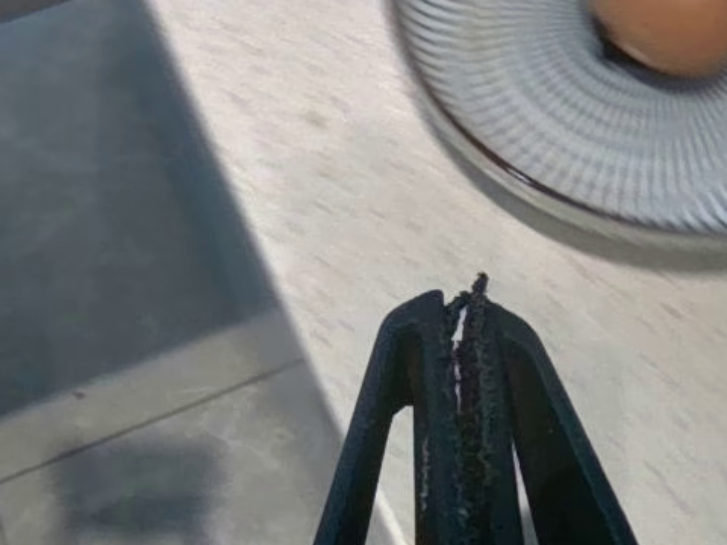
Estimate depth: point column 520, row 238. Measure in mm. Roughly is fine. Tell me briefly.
Close to 299 mm.

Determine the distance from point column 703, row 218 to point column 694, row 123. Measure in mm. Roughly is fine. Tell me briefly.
Around 34 mm, point to point.

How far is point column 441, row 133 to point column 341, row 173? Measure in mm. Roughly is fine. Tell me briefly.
Looks like 34 mm.

